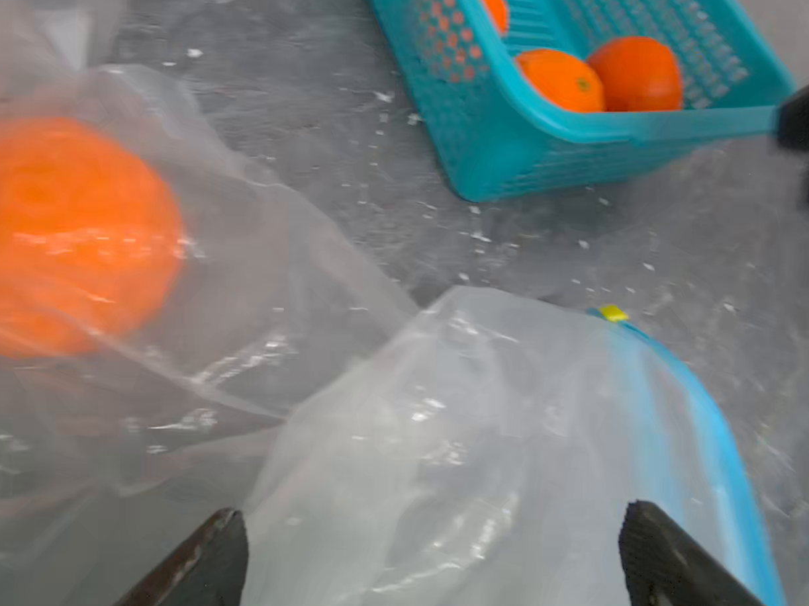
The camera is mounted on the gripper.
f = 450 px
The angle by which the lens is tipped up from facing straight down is 30 deg.
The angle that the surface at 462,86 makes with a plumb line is 10 deg.
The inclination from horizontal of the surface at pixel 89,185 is 22 deg.
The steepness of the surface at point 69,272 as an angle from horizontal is 57 deg.
